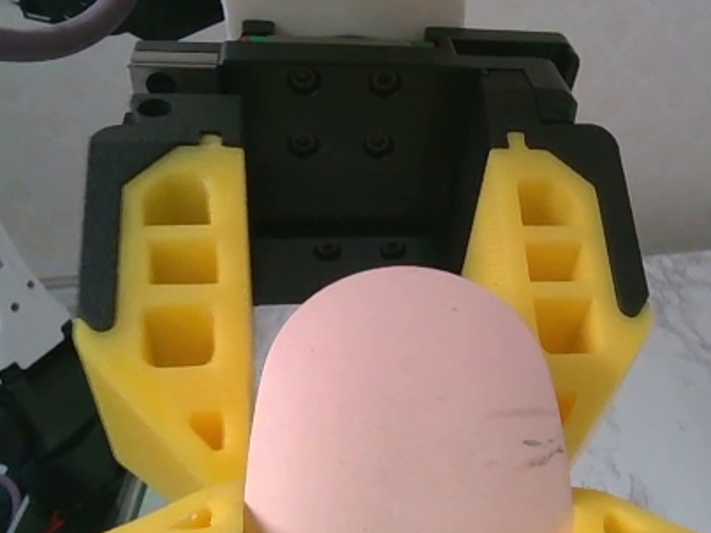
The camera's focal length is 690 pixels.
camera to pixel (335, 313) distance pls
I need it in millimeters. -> roughly 98 mm
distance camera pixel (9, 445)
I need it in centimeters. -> roughly 48.6 cm
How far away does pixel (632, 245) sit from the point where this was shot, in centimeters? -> roughly 12.4 cm
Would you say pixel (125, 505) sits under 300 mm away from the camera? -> no
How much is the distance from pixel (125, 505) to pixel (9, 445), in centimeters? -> roughly 10.0 cm
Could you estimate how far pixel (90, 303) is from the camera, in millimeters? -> roughly 110 mm
